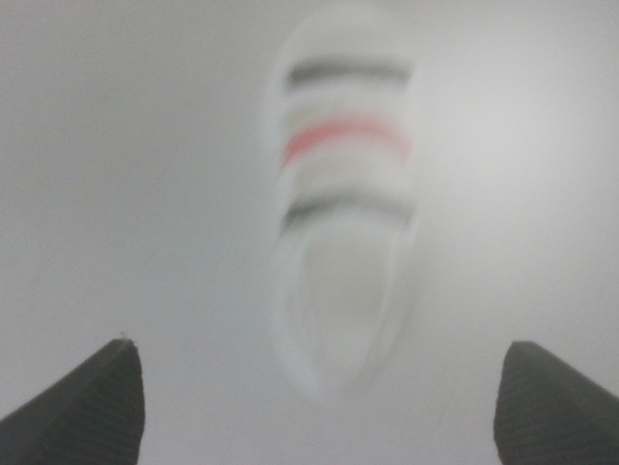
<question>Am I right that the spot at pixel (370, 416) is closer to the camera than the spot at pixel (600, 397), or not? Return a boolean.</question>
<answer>False</answer>
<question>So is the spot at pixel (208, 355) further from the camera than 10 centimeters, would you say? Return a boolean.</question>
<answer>True</answer>
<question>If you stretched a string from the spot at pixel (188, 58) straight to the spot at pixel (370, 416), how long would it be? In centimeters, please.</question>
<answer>15.8 centimeters</answer>
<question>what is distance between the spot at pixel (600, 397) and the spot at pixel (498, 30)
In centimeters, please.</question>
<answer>17.2 centimeters</answer>
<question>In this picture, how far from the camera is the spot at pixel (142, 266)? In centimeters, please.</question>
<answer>22.9 centimeters</answer>
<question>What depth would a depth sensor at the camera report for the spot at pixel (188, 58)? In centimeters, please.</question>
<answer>22.6 centimeters</answer>
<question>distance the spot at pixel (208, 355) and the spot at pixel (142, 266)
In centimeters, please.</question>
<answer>4.4 centimeters</answer>
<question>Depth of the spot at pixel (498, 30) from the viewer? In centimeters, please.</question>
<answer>22.9 centimeters</answer>
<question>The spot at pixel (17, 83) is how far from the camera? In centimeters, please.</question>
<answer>22.3 centimeters</answer>
